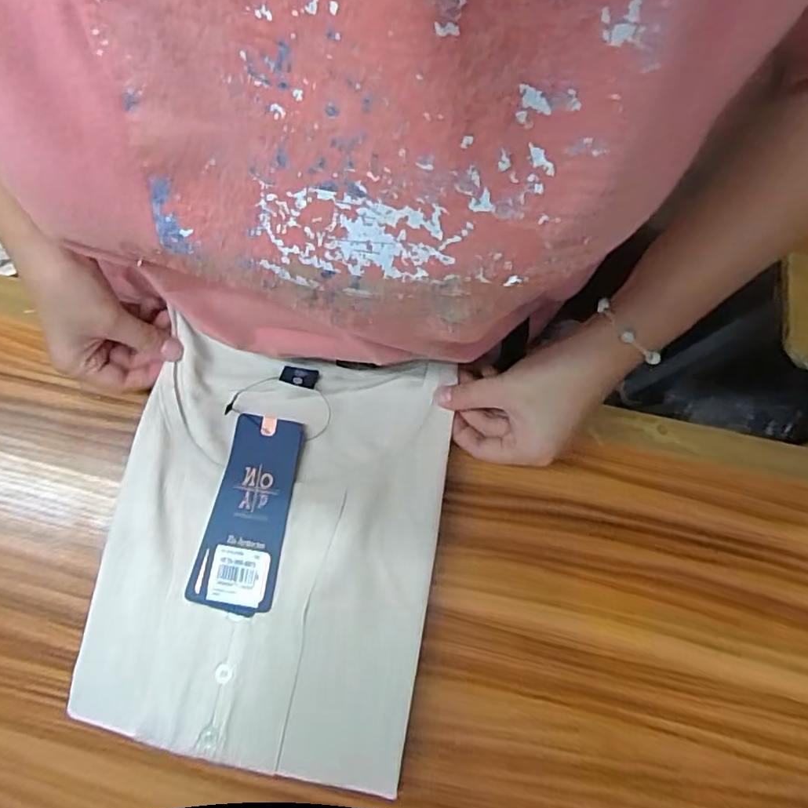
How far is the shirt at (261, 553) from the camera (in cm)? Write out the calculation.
Opposite edges: (314, 362), (233, 769)
True span ~ 27.1 cm
Span in pixels = sqrt((314 - 233)**2 + (769 - 362)**2) = 415 px
Focal length ~ 590 px
Depth = focal length * true span / span in pixels = 590 * 27.1 / 415 = 38.5 cm
